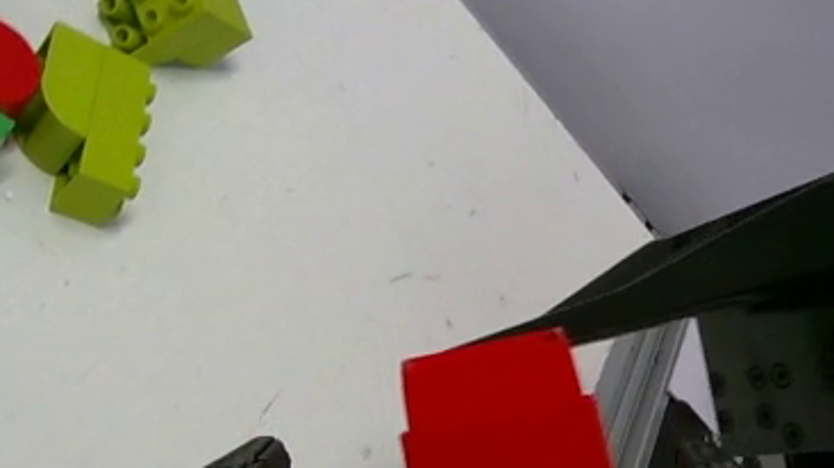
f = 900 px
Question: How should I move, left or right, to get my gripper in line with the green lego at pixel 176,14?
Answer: From the hand's current position, the green lego at pixel 176,14 is to the left.

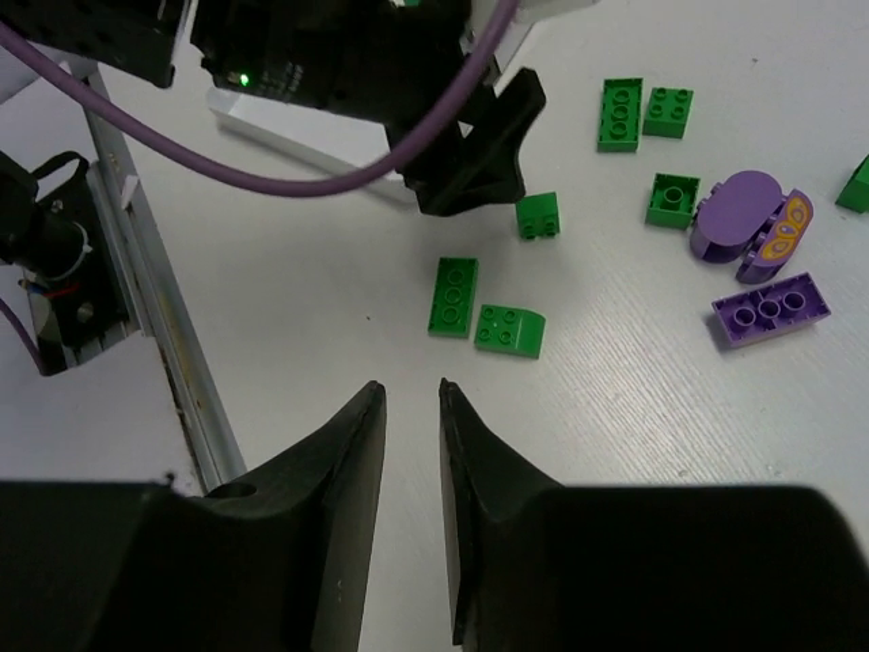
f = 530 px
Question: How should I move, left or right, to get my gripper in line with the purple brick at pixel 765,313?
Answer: From the hand's current position, the purple brick at pixel 765,313 is to the right.

